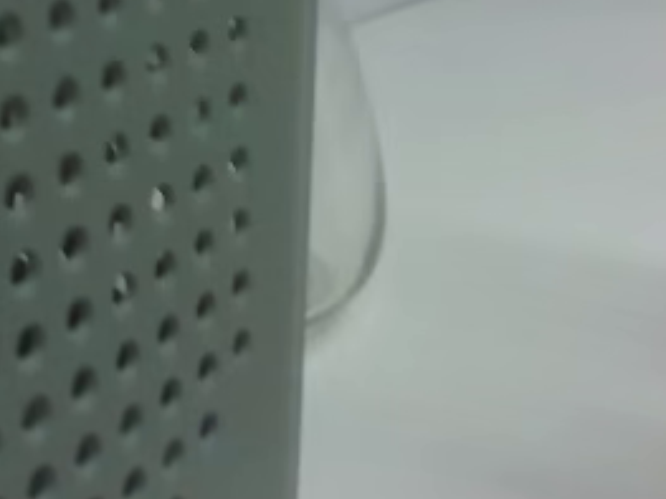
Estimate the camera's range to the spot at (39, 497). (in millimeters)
203 millimeters

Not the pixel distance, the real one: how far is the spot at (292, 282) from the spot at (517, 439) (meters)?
0.106 meters

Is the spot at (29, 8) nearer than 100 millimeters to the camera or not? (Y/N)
N

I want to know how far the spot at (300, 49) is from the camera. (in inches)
9.6 inches

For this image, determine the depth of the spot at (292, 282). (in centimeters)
25.6 centimeters

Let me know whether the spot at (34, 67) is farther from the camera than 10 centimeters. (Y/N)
Y

